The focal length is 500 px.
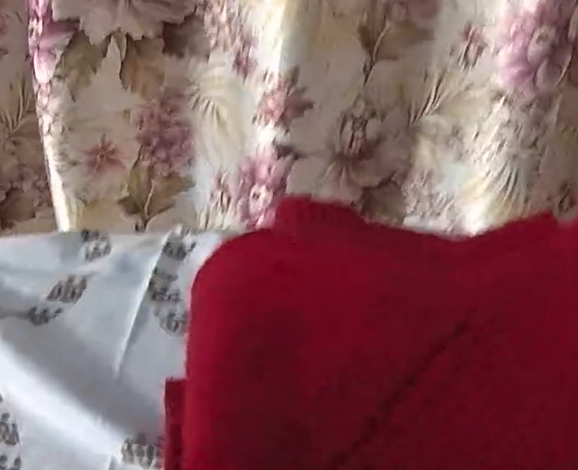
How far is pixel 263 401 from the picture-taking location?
0.131 metres

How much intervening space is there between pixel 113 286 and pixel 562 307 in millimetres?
253

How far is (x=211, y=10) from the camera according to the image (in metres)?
0.486

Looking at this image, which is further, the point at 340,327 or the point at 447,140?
the point at 447,140

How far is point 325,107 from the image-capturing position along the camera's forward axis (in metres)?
0.477

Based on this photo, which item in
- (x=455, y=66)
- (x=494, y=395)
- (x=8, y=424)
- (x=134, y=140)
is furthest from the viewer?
(x=134, y=140)

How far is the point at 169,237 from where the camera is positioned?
35.2cm

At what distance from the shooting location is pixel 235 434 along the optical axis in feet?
0.401

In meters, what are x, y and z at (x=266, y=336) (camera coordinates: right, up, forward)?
(-0.007, -0.031, 0.152)

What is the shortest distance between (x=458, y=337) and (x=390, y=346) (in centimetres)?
2.2

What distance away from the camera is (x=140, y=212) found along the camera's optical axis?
590mm

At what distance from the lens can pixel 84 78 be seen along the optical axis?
47.3cm

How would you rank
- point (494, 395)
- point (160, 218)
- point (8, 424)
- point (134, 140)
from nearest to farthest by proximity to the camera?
1. point (494, 395)
2. point (8, 424)
3. point (134, 140)
4. point (160, 218)

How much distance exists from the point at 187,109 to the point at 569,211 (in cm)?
51.8

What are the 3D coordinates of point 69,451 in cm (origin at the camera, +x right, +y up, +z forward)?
(-10.1, -9.2, 19.4)

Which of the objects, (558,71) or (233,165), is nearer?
(558,71)

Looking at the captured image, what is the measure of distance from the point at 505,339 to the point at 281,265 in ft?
0.268

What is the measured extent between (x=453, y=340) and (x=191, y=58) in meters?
0.477

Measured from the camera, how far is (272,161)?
487mm

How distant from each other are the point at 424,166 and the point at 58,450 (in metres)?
0.487

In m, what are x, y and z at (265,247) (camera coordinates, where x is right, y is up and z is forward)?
(-0.009, -0.005, 0.190)

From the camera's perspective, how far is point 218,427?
124 millimetres

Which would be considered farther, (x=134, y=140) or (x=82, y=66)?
(x=134, y=140)
